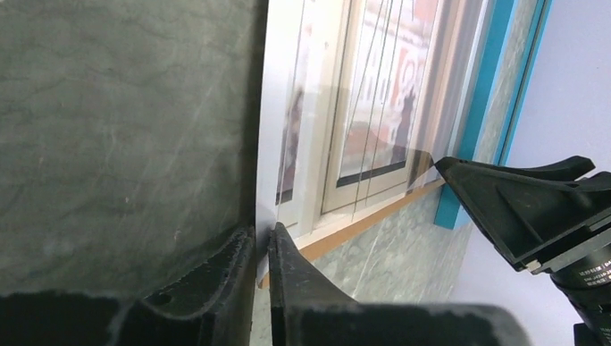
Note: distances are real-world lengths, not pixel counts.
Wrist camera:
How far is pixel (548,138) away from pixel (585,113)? approx. 0.062m
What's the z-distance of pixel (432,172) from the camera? approx. 0.346m
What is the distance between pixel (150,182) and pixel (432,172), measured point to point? approx. 0.285m
